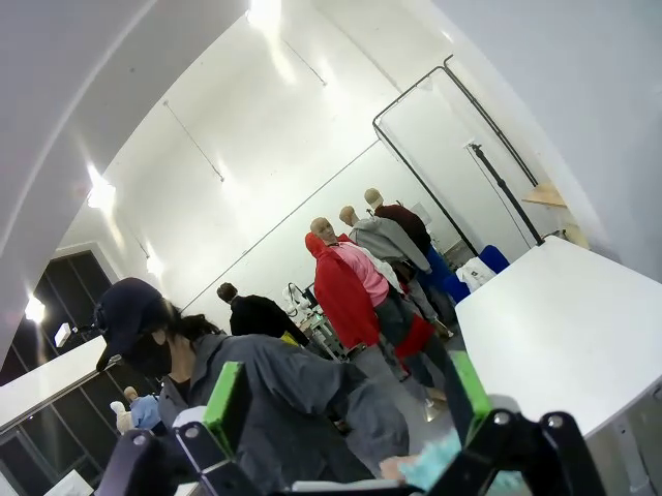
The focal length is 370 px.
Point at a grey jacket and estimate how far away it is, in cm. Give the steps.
Pixel: (383, 237)
Opposite edges: (359, 221), (428, 270)
Span in the image = sqrt((428 - 359)^2 + (270 - 221)^2) = 85 px
Actual span ≈ 76.2 cm
Distance from the camera = focal length * actual span / span in the image = 370 * 76.2 / 85 = 331.7 cm
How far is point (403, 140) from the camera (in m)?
3.45
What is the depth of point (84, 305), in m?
5.86
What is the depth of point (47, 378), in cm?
462.5
